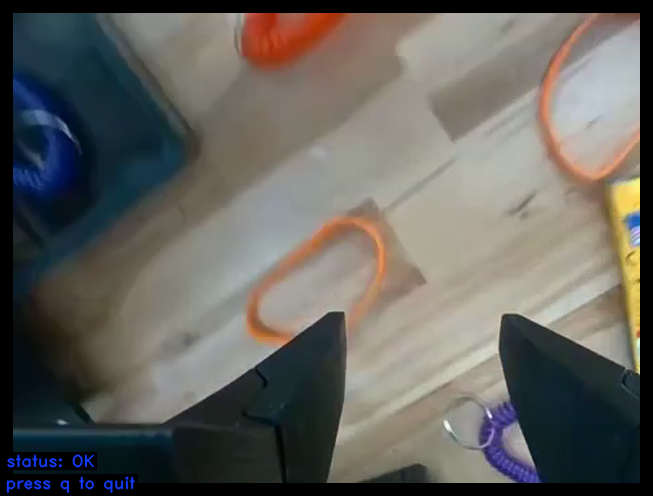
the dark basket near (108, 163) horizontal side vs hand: left
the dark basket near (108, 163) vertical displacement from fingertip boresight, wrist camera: up: 3.1 centimeters
